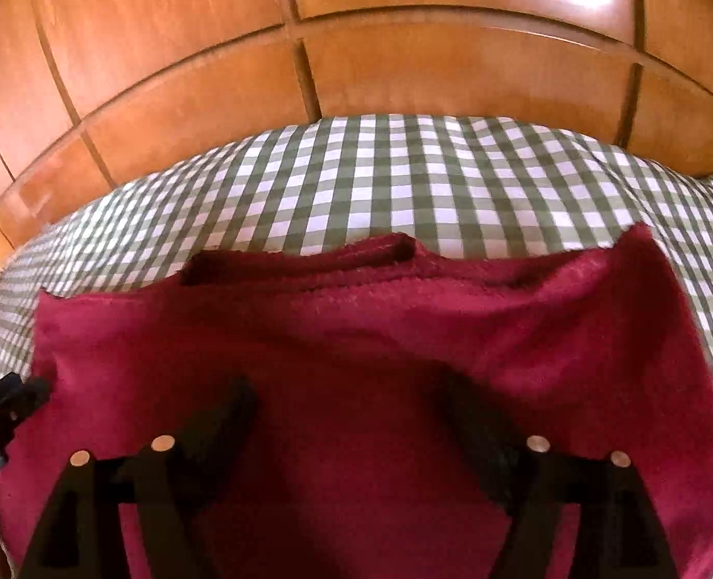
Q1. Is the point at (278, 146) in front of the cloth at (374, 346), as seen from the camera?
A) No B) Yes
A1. A) No

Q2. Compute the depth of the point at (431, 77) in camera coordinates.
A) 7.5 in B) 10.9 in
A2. B) 10.9 in

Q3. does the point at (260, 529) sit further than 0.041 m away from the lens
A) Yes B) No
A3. A) Yes

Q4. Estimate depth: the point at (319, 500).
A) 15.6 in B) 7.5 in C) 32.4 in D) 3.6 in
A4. D) 3.6 in

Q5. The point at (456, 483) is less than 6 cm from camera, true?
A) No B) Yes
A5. A) No

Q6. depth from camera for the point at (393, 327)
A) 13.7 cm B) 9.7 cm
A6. A) 13.7 cm

